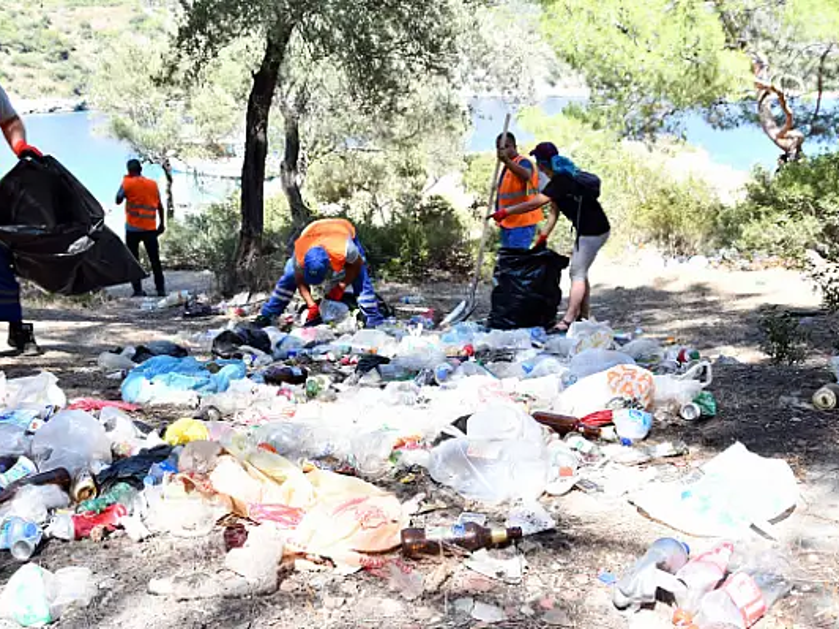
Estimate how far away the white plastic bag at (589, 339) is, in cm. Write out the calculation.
Endpoints: (565, 338), (613, 330)
True size ≈ 28.9 cm
Size in the image = √((613 − 565)² + (338 − 330)²) = 49 px
Focal length ≈ 930 px
Distance from the camera = focal length × true size ÷ size in the image = 930 × 28.9 ÷ 49 = 548.5 cm
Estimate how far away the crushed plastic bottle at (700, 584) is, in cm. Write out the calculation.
Endpoints: (723, 541), (677, 628)
True size ≈ 26.0 cm
Size in the image = √((723 − 677)² + (628 − 541)²) = 98 px
Distance from the camera = focal length × true size ÷ size in the image = 930 × 26.0 ÷ 98 = 246.7 cm
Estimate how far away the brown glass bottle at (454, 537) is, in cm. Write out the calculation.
Endpoints: (401, 543), (522, 531)
True size ≈ 36.1 cm
Size in the image = √((522 − 401)² + (543 − 531)²) = 122 px
Distance from the camera = focal length × true size ÷ size in the image = 930 × 36.1 ÷ 122 = 275.2 cm
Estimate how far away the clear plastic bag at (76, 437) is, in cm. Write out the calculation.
Endpoints: (30, 443), (111, 443)
True size ≈ 29.8 cm
Size in the image = 111 − 30 = 81 px
Distance from the camera = focal length × true size ÷ size in the image = 930 × 29.8 ÷ 81 = 342.1 cm
